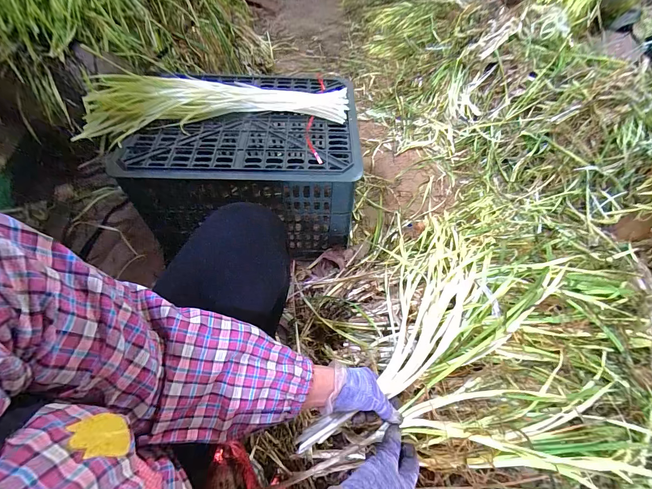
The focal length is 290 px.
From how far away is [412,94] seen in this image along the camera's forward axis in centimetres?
118.0

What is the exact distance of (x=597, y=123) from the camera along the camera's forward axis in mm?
859

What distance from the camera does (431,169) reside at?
3.400ft

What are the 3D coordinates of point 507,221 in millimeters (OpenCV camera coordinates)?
(551, -70, 888)

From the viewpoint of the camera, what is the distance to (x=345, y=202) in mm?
627

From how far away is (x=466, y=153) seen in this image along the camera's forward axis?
1.069 metres

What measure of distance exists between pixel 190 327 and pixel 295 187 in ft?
1.122

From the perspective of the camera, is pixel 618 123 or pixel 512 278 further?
pixel 618 123

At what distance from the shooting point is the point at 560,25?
0.955m

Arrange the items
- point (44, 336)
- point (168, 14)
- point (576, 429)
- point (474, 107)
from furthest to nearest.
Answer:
point (474, 107) → point (168, 14) → point (576, 429) → point (44, 336)

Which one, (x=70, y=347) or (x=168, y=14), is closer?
(x=70, y=347)

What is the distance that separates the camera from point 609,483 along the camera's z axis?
0.504 m

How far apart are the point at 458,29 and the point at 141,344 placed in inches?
56.67

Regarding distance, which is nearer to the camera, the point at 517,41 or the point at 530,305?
the point at 530,305

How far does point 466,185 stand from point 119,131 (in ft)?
3.242

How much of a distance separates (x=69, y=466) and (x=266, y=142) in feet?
1.827

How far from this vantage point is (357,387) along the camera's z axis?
1.336 ft

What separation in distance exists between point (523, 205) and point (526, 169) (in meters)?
0.135

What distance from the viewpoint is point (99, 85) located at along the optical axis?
0.673 meters

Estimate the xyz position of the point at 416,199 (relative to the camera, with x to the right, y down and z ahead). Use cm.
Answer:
(29.3, -14.7, 95.0)

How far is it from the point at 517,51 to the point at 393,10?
0.979 m

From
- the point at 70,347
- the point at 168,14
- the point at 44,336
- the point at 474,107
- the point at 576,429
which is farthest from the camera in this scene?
the point at 474,107

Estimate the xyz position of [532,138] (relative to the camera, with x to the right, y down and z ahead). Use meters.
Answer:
(0.672, -0.343, 0.951)
